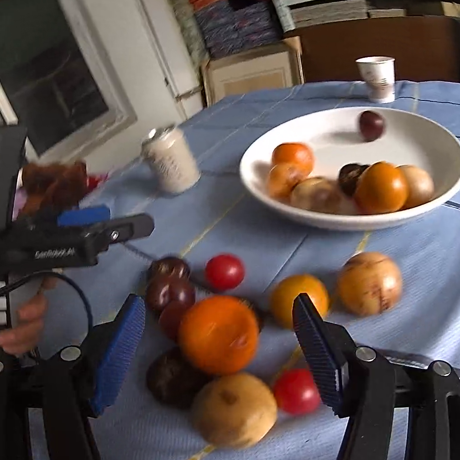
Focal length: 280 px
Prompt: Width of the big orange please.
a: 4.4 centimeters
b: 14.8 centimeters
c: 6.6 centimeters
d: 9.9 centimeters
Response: a

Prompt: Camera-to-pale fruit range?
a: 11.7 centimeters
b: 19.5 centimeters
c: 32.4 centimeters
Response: a

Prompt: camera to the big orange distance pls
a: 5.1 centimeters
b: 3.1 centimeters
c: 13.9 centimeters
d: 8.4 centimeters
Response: c

